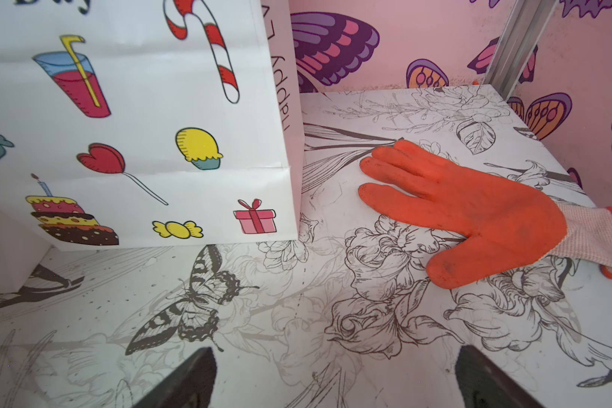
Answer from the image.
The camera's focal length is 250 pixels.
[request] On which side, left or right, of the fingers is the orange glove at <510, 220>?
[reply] Right.
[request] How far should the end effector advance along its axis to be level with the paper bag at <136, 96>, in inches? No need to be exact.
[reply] About 3 in.
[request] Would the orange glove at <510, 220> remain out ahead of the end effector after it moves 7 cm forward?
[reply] Yes.
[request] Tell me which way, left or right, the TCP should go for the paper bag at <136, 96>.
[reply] Left.
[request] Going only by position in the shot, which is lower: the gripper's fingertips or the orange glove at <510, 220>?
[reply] The gripper's fingertips.
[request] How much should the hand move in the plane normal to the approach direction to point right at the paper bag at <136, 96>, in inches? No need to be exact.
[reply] Left by 4 in / up by 3 in.
